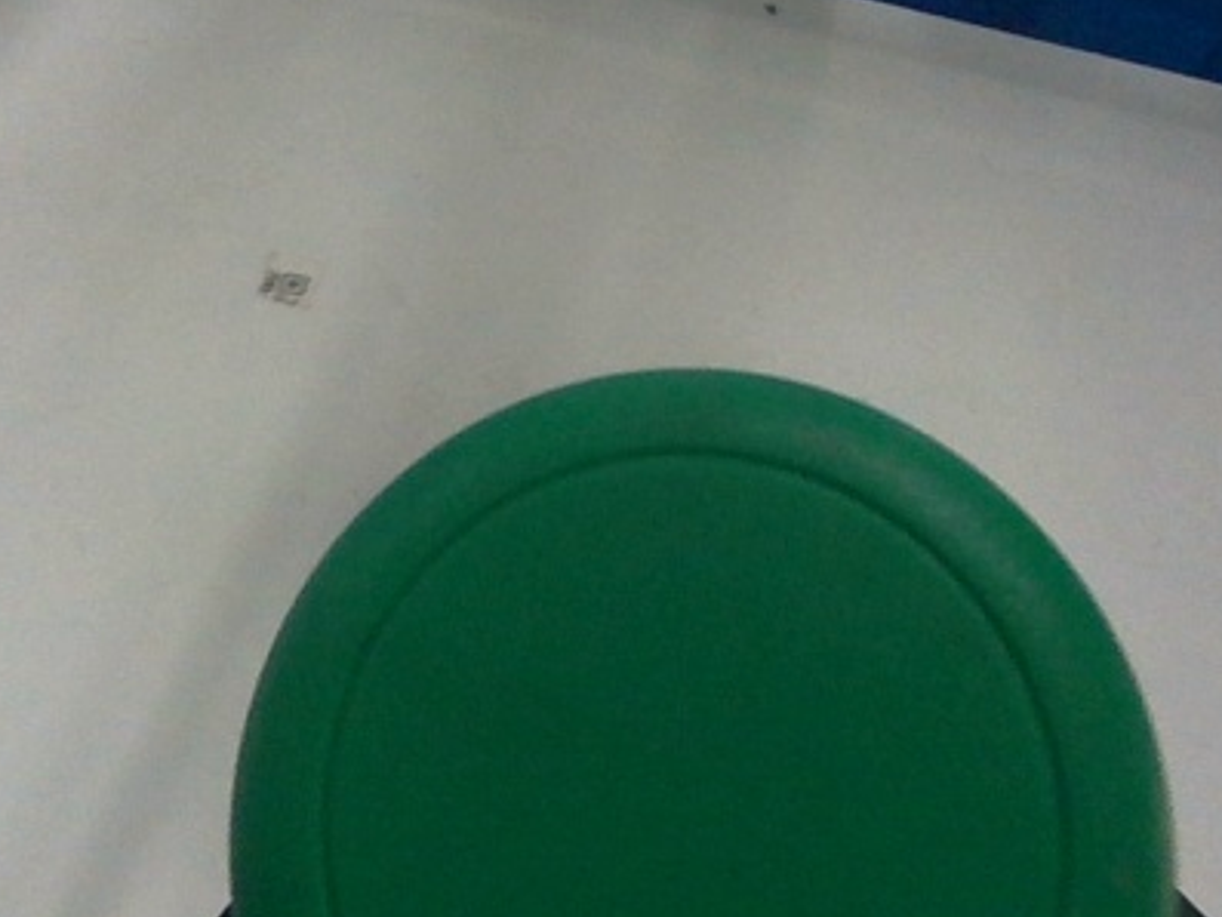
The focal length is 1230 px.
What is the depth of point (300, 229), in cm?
39.3
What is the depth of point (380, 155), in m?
0.419
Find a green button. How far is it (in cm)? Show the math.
Pixel: (703, 749)
Endpoints: (241, 746), (1155, 746)
Apparent size = 1155 - 241 = 914 px
Physical size ≈ 4.8 cm
Depth = focal length · physical size / apparent size = 1230 · 4.8 / 914 = 6.5 cm
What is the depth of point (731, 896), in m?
0.061
